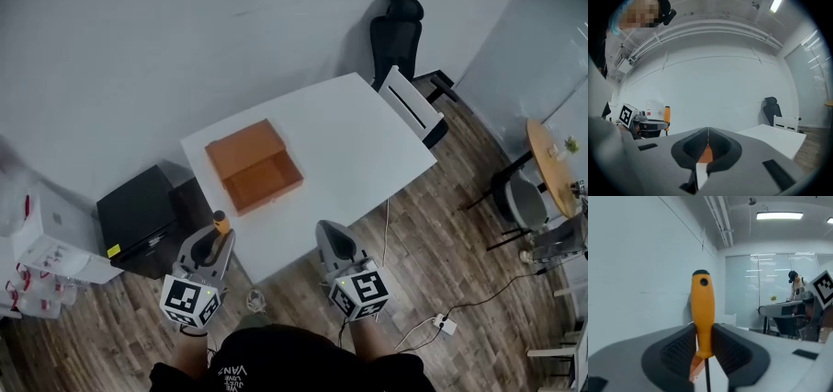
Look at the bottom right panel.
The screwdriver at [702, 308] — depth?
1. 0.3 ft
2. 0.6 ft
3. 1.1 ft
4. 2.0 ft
1.
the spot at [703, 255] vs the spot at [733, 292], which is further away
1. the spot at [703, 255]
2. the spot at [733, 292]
2.
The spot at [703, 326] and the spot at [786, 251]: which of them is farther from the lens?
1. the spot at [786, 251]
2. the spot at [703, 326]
1.
